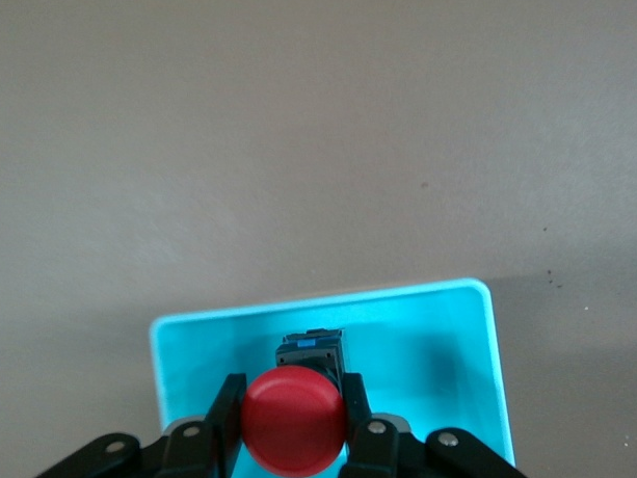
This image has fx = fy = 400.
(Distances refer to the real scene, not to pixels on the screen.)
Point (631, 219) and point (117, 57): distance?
Somewhere around 316 mm.
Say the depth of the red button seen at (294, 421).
Roughly 135 mm from the viewpoint.
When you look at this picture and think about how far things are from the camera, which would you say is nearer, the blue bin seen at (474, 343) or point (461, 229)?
the blue bin seen at (474, 343)
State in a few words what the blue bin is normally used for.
holding or storing items
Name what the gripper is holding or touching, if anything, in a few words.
a red button with a black base
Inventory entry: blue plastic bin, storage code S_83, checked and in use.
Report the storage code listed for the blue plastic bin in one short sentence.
The storage code is S_83.
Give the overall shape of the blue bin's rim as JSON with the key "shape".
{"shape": "rectangle"}
